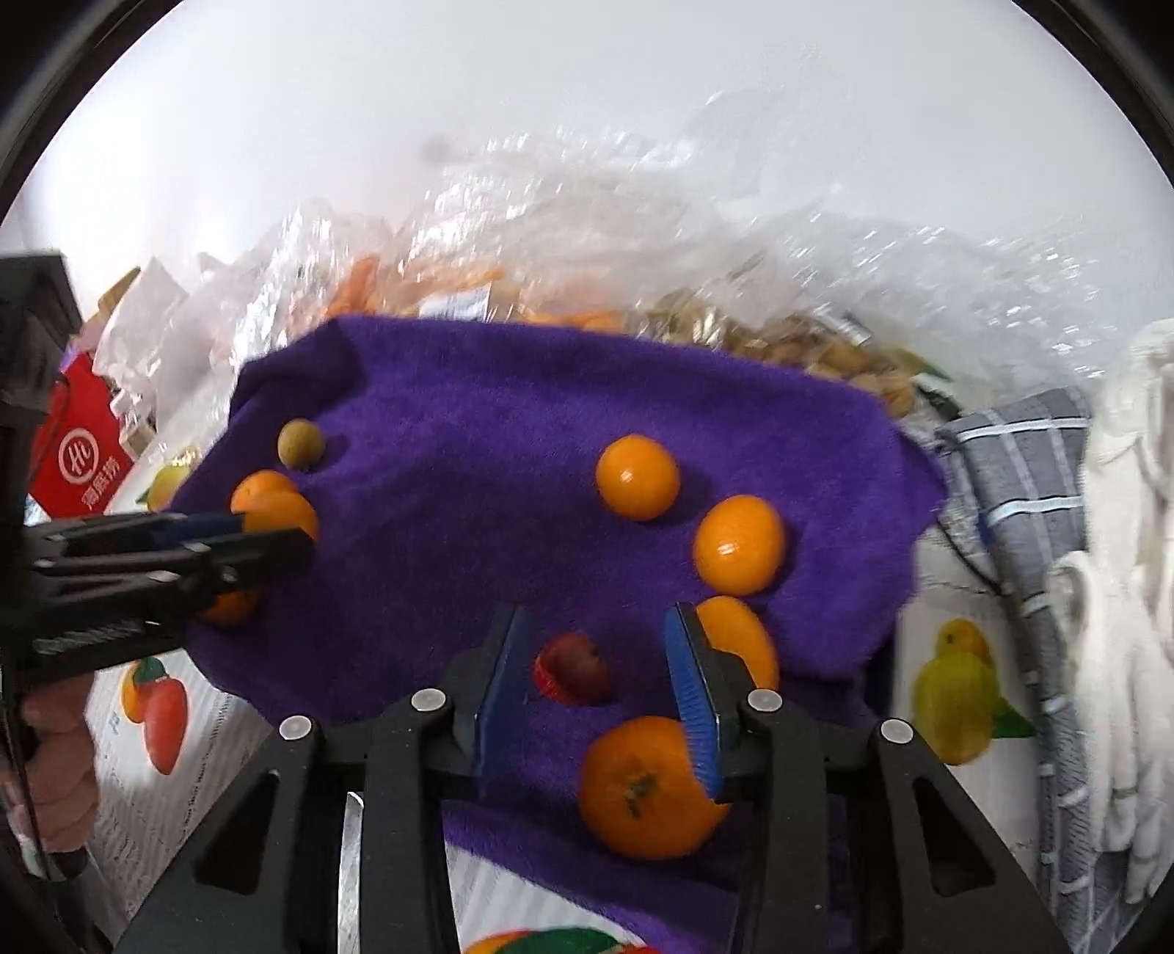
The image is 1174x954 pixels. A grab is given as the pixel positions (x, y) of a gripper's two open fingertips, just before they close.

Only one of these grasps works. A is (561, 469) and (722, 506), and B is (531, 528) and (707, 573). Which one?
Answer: A

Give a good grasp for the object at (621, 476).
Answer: [[572, 492], [704, 492]]

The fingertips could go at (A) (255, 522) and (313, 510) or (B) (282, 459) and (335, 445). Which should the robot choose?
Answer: B

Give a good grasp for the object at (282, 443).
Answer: [[269, 505], [343, 412]]

